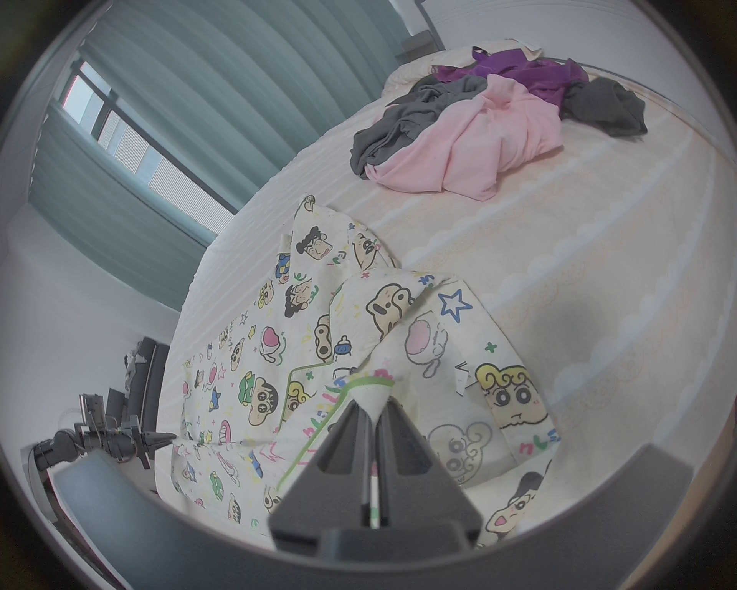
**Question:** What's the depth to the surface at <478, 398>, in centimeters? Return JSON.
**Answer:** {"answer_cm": 10.7}

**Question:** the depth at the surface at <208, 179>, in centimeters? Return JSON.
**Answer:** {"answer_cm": 112.2}

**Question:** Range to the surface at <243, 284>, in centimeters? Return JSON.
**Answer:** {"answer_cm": 39.6}

